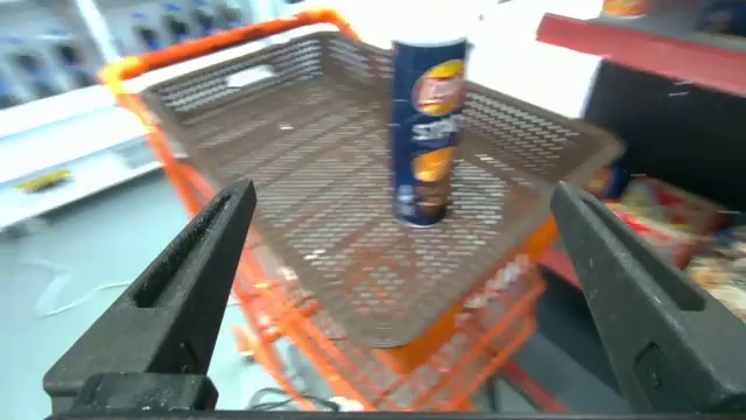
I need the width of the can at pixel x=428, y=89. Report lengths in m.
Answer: 0.059 m
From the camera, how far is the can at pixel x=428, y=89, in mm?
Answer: 309 mm
